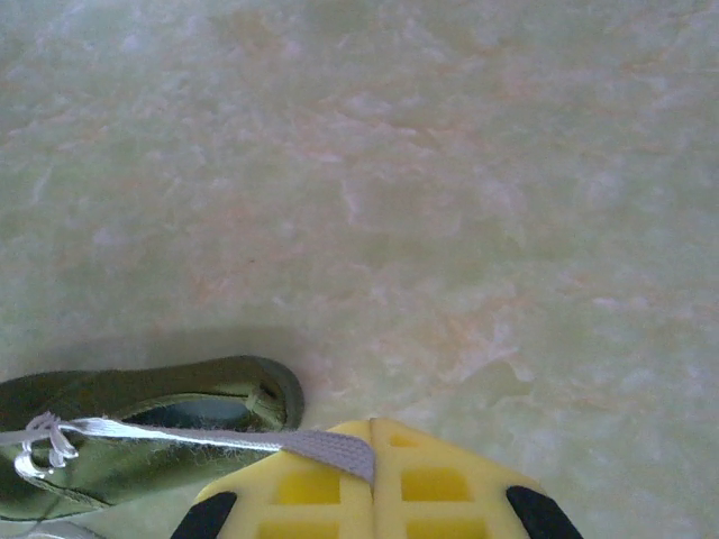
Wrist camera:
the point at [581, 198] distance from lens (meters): 0.332
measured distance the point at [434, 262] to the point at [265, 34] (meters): 0.289
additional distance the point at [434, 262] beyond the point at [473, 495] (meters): 0.274
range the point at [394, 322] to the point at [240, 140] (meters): 0.220
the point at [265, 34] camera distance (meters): 0.431
